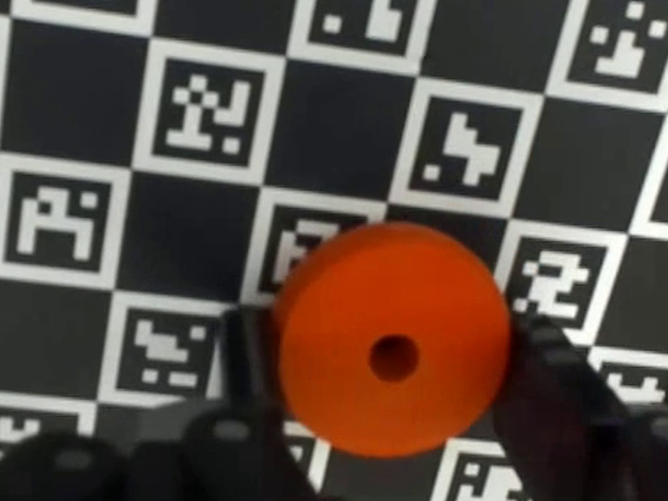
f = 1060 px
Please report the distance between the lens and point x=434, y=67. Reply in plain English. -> Depth: 16.0 centimetres.
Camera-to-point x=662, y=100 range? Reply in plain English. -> I'd say 16.9 centimetres.
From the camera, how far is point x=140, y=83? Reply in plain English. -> It's roughly 15.2 centimetres from the lens.
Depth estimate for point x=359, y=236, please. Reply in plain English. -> The depth is 15.8 centimetres.
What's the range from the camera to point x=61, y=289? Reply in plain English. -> Depth: 16.1 centimetres.
